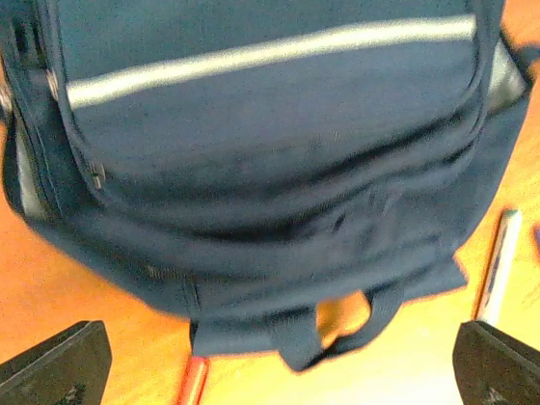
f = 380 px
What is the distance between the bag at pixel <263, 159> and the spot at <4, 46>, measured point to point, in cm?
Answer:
18.8 cm
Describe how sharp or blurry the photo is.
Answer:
Blurry and soft
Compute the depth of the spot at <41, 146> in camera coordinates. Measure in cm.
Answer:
22.7 cm
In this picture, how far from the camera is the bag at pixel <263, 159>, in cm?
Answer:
20.2 cm
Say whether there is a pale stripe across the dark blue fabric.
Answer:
Yes, a pale stripe runs across the dark blue fabric.
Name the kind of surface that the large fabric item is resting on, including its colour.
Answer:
A flat orange surface
